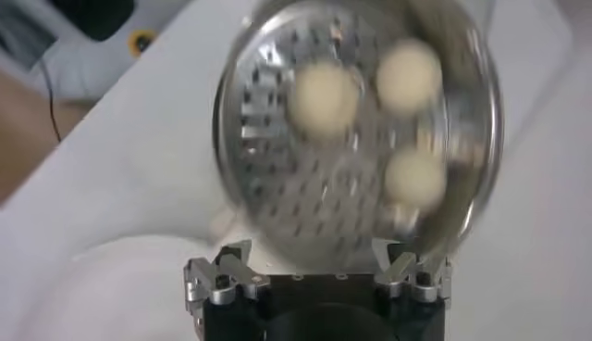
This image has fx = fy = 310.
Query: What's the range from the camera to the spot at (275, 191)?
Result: 32.3cm
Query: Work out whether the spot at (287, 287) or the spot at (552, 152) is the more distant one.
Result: the spot at (552, 152)
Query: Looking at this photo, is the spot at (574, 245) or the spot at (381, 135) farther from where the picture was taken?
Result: the spot at (574, 245)
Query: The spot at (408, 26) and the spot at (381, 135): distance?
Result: 12.6cm
